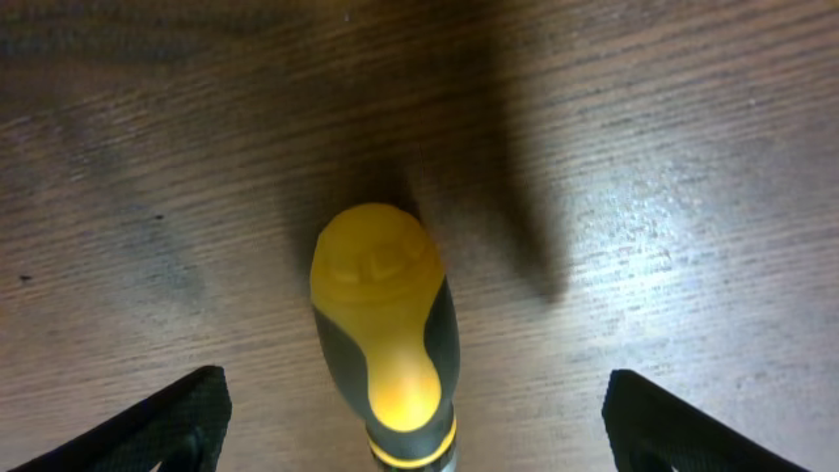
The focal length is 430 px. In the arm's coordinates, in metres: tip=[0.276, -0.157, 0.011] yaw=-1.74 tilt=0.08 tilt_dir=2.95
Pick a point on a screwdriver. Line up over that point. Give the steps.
Screwdriver: at (378, 302)
Spot straight below the gripper: (414, 390)
Error right in the image: about -0.007 m
Error up in the image: about 0.027 m
Image right, in the arm's axes = (cos(yaw), sin(yaw)) = (cos(-1.74), sin(-1.74)) = (-0.168, -0.986)
Image up, in the arm's axes = (-sin(yaw), cos(yaw)) = (0.986, -0.168)
Move = error right * image right + error up * image up = -0.007 * (-0.168, -0.986) + 0.027 * (0.986, -0.168) = (0.028, 0.002) m
Goal = tip + move = (0.276, -0.157) + (0.028, 0.002) = (0.304, -0.155) m
Distance to move = sqrt(0.028^2 + 0.002^2) = 0.028 m
Lined up before moving (within 0.02 m)? 0.028 >= 0.02, so no
